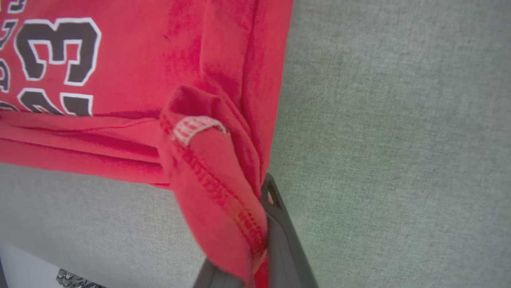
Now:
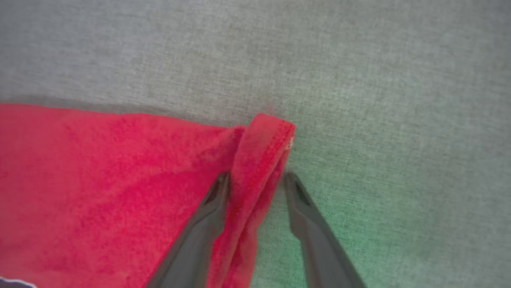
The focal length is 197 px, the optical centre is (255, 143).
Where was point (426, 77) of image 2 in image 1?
out of view
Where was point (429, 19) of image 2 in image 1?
out of view
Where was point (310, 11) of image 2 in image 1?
out of view
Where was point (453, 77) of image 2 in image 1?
out of view
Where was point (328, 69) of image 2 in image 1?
out of view
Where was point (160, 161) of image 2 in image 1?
out of view
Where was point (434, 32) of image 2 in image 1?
out of view
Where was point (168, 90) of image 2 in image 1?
out of view
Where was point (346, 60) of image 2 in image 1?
out of view
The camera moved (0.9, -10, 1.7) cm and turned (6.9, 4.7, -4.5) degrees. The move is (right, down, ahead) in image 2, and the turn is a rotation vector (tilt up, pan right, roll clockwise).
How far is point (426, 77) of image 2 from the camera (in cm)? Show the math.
Match in image 1: out of view, so can't triangulate
Depth ≈ 9.8 cm
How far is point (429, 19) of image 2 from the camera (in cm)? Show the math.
Match in image 1: out of view, so can't triangulate
Depth ≈ 9.9 cm
